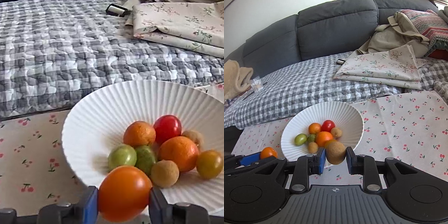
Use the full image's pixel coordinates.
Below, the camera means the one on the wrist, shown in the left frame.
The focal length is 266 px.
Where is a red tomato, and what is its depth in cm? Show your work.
Position in the image: (167, 128)
Edges: (155, 133), (180, 121)
Size in the image = √((180 − 155)² + (133 − 121)²) = 28 px
True size ≈ 3.2 cm
Depth = focal length × true size / size in the image = 266 × 3.2 / 28 = 30.4 cm
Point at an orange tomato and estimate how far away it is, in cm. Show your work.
Position in the image: (124, 193)
Edges: (107, 220), (140, 170)
Size in the image = √((140 − 107)² + (220 − 170)²) = 60 px
True size ≈ 3.5 cm
Depth = focal length × true size / size in the image = 266 × 3.5 / 60 = 15.5 cm
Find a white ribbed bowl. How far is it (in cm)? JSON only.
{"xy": [152, 101], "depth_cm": 35.3}
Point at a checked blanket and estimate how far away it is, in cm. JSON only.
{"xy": [20, 58], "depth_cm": 37.6}
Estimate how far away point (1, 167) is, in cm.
29.3
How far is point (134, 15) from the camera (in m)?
0.50
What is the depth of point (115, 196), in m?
0.15
